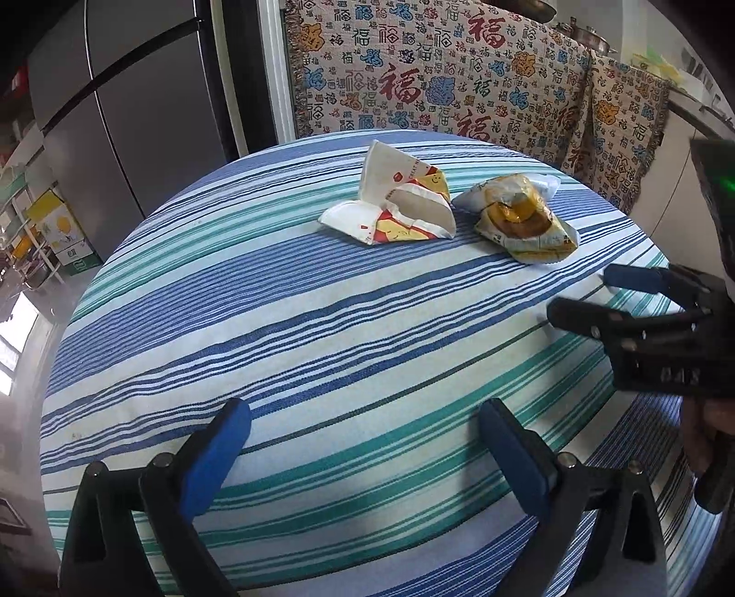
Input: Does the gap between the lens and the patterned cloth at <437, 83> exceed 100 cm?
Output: no
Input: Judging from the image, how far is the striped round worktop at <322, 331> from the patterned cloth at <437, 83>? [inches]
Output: 32.6 in
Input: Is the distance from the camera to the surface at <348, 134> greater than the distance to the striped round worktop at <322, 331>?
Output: yes
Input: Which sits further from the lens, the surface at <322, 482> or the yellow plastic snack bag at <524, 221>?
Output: the yellow plastic snack bag at <524, 221>
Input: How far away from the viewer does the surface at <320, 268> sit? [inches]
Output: 6.8 in
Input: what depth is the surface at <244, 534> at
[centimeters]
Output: 8.1 cm
